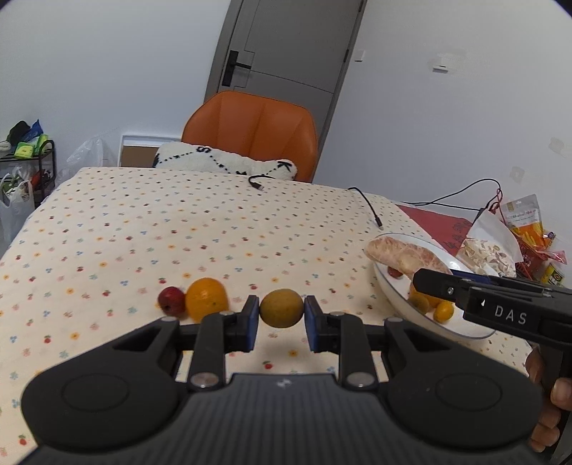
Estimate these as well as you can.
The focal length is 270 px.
If I'm looking through this camera, how far away is the small red fruit at [172, 300]?
A: 103 millimetres
B: 193 millimetres
=> B
Check whether the table at [143, 229] lies at a greater depth than the small yellow-brown round fruit at [281, 308].
A: No
B: Yes
=> B
Estimate depth: the loose orange at [206, 299].
A: 614 millimetres
B: 190 millimetres
C: 341 millimetres
=> B
how far apart the loose orange at [206, 299] and the little kumquat at [443, 310]
A: 259 millimetres
B: 810 millimetres
C: 458 millimetres
D: 147 millimetres
=> A
the depth at the white cushion at [225, 163]?
A: 1672 millimetres
B: 825 millimetres
C: 1174 millimetres
=> B
Which is at less depth: the spot at pixel [230, 260] or the spot at pixel [171, 96]?
A: the spot at pixel [171, 96]
B: the spot at pixel [230, 260]
=> B
i need the depth for the little kumquat at [443, 310]
A: 442 millimetres
B: 264 millimetres
=> B
Report the depth value at the spot at pixel [351, 192].
A: 630 millimetres
B: 387 millimetres
C: 1025 millimetres
D: 238 millimetres
=> A
